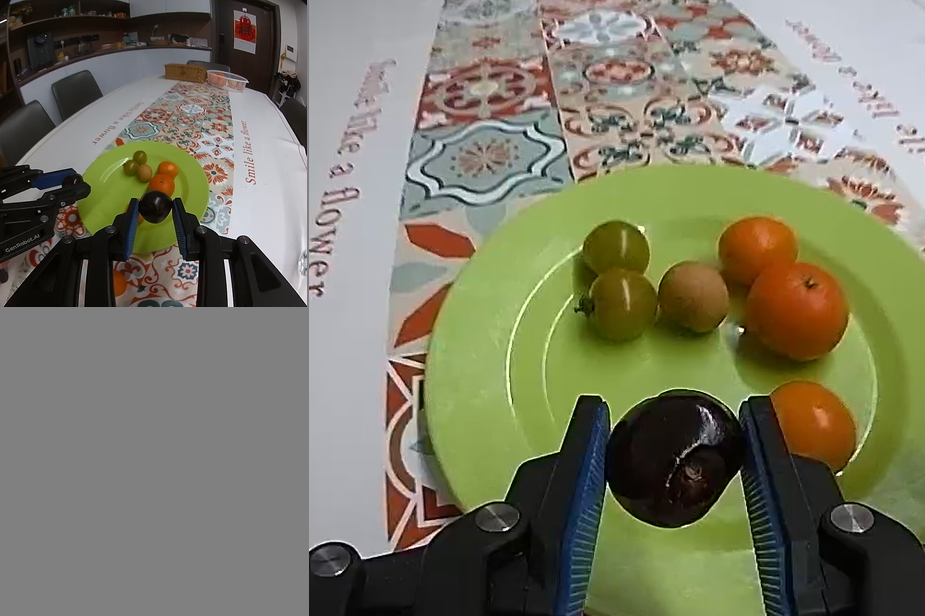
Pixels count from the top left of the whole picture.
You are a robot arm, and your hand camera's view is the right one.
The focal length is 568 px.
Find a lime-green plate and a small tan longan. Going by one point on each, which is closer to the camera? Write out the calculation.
Lime-green plate: at (468, 371), depth: about 19.8 cm
Small tan longan: at (692, 297), depth: about 21.9 cm
Comparison: 19.8 < 21.9
Closer to the camera: lime-green plate
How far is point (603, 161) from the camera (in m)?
0.32
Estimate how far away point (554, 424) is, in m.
0.20
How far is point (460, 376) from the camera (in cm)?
19.5
